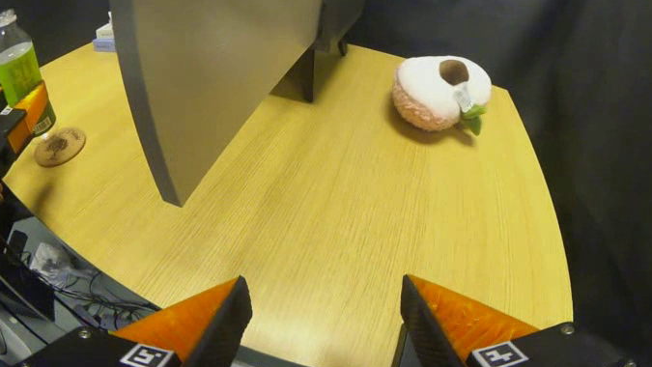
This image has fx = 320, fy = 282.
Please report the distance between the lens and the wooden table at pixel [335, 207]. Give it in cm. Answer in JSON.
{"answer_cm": 33.0}

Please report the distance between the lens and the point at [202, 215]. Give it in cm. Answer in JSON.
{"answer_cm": 29.9}

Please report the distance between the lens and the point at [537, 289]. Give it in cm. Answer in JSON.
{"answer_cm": 26.6}

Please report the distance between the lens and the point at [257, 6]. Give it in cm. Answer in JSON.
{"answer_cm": 18.7}

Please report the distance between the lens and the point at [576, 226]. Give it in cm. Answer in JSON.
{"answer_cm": 55.5}

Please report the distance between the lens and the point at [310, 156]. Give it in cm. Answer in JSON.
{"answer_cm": 38.1}

